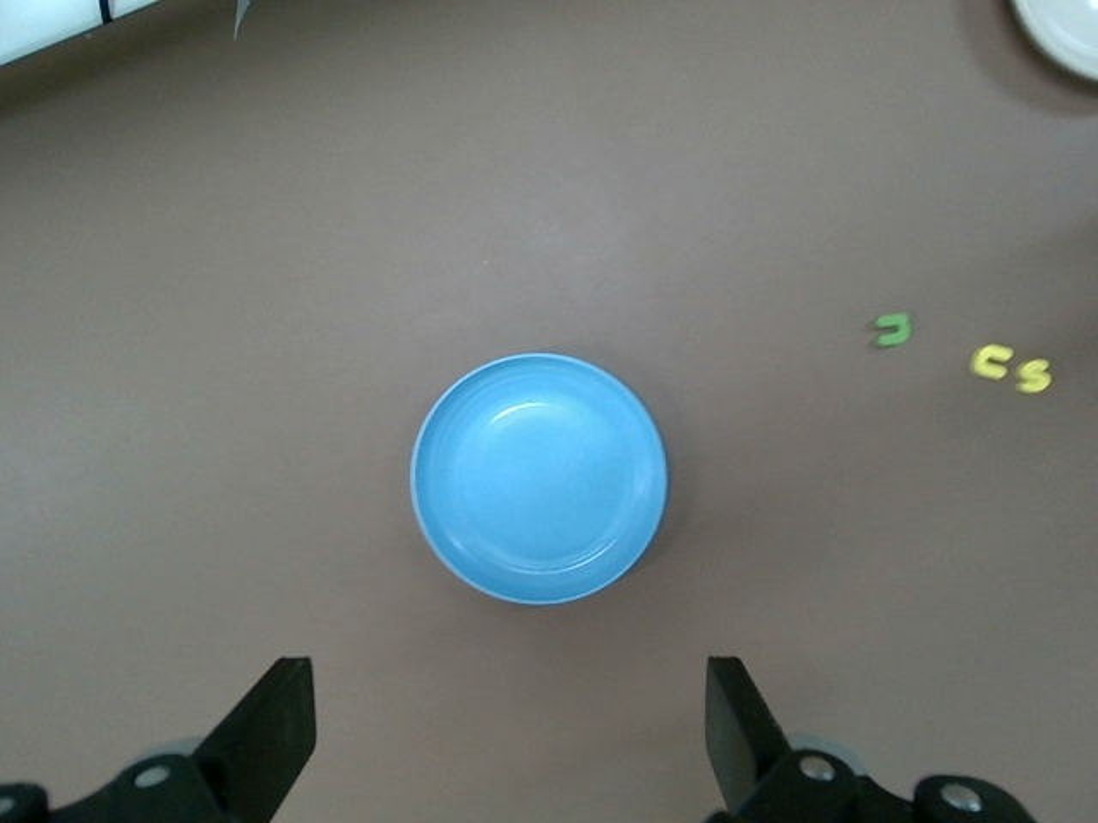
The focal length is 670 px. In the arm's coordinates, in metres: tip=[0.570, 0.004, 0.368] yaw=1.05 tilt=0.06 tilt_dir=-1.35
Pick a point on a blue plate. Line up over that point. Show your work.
Blue plate: at (539, 467)
Where the gripper would land: (561, 438)
Error right in the picture ≈ -0.018 m
Error up in the picture ≈ -0.023 m
Picture right, in the arm's axes = (cos(yaw), sin(yaw)) = (cos(1.05), sin(1.05)) = (0.498, 0.867)
Picture up, in the arm's axes = (-sin(yaw), cos(yaw)) = (-0.867, 0.498)
Move = error right · picture right + error up · picture up = -0.018 · (0.498, 0.867) + (-0.023) · (-0.867, 0.498) = (0.011, -0.027) m
Goal = tip + move = (0.570, 0.004) + (0.011, -0.027) = (0.581, -0.023) m
Distance to move = √(0.011² + (-0.027)²) = 0.029 m
Lined up already (within 0.02 m)? 0.029 ≥ 0.02, so no
